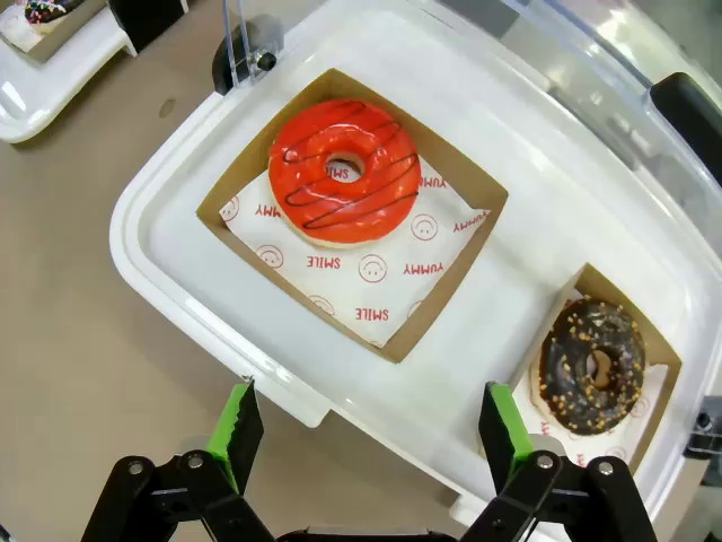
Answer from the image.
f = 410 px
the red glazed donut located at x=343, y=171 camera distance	24.9 centimetres
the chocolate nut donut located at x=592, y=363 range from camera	24.7 centimetres
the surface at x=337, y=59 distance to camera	27.9 centimetres
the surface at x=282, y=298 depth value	24.4 centimetres
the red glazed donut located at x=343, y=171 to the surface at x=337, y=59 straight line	10.4 centimetres
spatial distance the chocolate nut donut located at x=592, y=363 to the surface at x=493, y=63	24.4 centimetres
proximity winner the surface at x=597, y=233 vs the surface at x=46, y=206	The surface at x=46, y=206
